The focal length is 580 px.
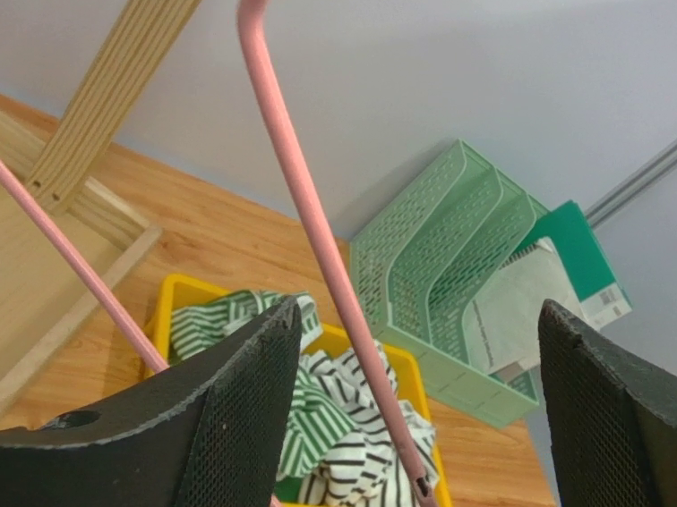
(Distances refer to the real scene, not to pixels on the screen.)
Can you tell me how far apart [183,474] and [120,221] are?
2.124ft

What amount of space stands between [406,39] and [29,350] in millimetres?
564

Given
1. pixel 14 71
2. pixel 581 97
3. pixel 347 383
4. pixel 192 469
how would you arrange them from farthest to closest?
1. pixel 581 97
2. pixel 14 71
3. pixel 347 383
4. pixel 192 469

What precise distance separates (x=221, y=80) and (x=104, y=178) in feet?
0.629

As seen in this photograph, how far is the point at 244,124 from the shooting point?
838mm

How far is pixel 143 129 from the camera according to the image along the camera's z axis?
821 mm

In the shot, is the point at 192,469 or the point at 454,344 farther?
the point at 454,344

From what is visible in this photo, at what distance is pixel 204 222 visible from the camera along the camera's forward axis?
2.743ft

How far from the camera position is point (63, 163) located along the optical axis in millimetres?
640

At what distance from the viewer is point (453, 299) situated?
95.9 centimetres

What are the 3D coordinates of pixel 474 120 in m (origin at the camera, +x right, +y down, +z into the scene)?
(0.213, -0.209, 0.883)

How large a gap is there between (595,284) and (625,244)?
24.5cm

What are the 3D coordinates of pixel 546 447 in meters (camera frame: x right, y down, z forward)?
(0.371, 0.347, 1.000)

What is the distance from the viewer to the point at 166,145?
0.845 meters

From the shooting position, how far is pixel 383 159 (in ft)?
2.999

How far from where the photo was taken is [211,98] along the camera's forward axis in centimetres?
80.1

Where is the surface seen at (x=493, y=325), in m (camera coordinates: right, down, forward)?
(0.252, 0.116, 0.918)

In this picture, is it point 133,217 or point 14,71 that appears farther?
point 14,71

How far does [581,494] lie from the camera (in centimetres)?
10.4

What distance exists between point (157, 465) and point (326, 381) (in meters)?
0.602

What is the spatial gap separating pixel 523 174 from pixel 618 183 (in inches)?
8.32

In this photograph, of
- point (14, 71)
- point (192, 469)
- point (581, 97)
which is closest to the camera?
point (192, 469)

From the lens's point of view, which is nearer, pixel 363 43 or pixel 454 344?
pixel 363 43
